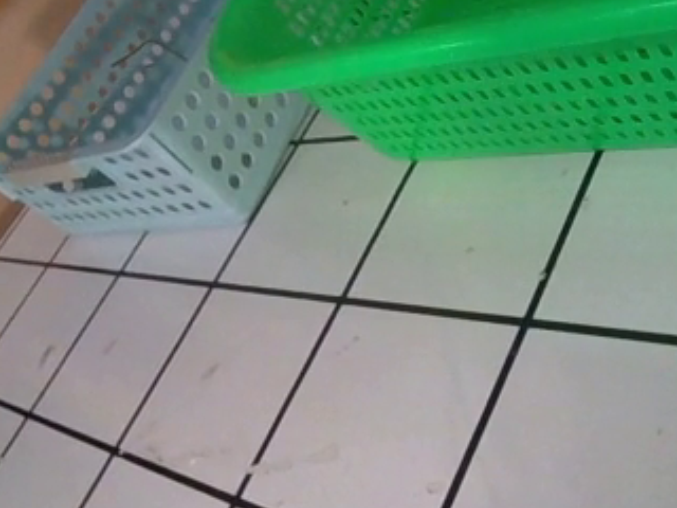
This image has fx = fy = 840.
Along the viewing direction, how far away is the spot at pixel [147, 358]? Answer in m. Roughly 0.450 m.
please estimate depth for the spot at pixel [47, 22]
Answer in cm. Roughly 78.0 cm from the viewpoint.
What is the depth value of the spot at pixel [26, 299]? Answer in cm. 58.4 cm from the camera.
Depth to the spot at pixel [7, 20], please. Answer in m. It's about 0.756 m away.
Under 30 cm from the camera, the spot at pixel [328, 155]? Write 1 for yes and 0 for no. 0
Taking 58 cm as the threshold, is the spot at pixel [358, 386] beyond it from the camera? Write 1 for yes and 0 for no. 0
